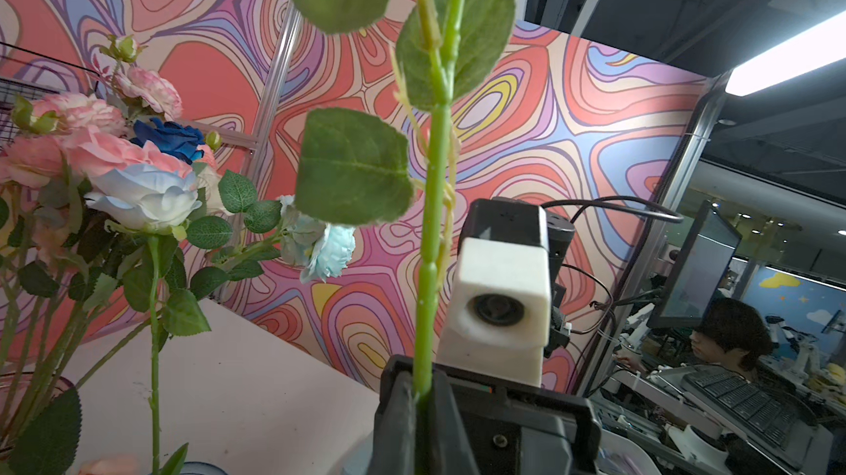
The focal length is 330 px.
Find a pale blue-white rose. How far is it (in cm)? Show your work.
Pixel: (148, 197)
Endpoints: (137, 229), (150, 165)
Apparent size = sqrt((150 - 137)^2 + (229 - 165)^2) = 65 px
Real size: about 5.1 cm
Distance from the camera = focal length * real size / apparent size = 330 * 5.1 / 65 = 25.9 cm
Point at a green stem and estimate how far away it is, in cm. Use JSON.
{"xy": [151, 242], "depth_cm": 29.0}
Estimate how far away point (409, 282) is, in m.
0.867
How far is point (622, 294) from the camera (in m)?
0.742
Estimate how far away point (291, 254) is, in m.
0.306
